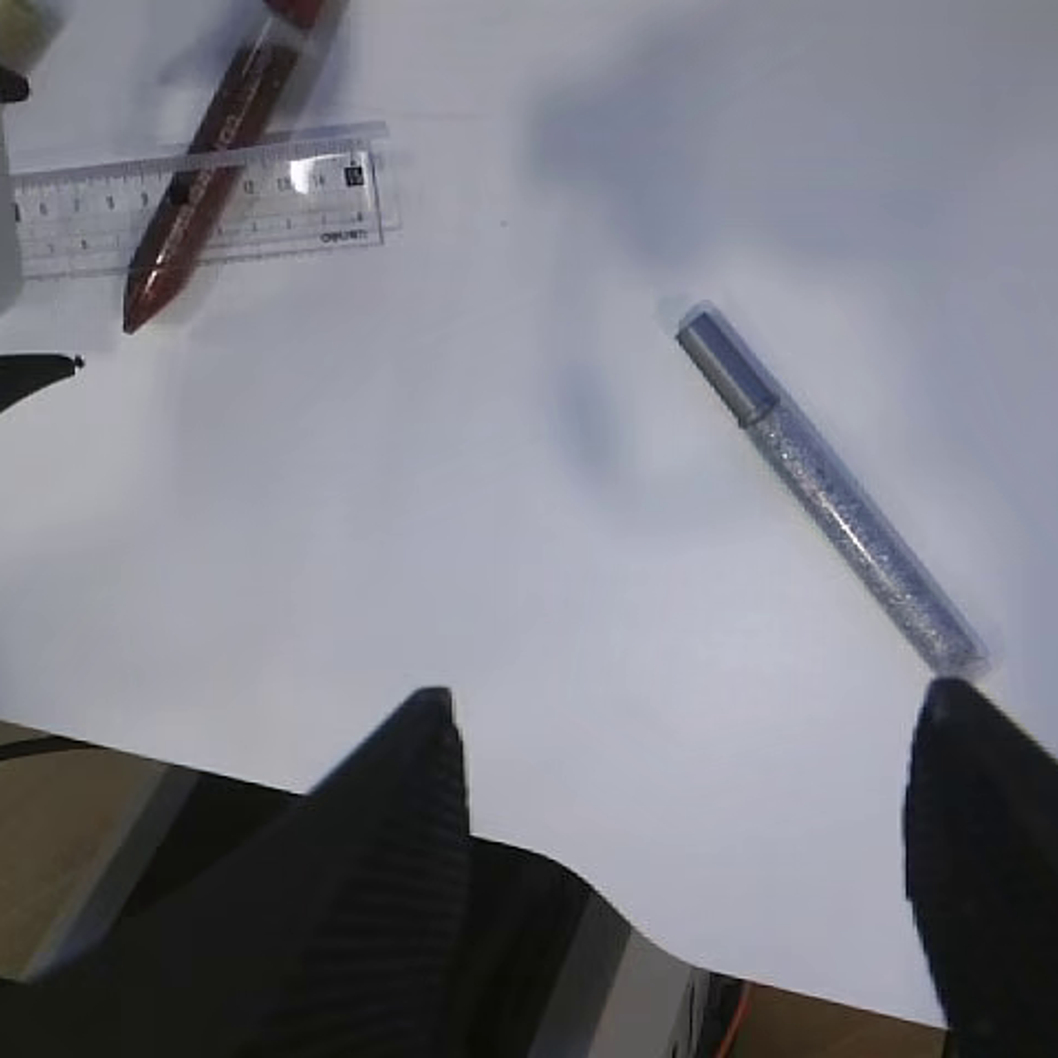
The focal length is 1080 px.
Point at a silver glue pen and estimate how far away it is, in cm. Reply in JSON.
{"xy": [781, 430], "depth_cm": 29.8}
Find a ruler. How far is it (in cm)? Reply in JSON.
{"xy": [311, 192], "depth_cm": 30.9}
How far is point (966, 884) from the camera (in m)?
0.099
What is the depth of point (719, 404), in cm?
30.9
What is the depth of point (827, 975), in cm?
33.7
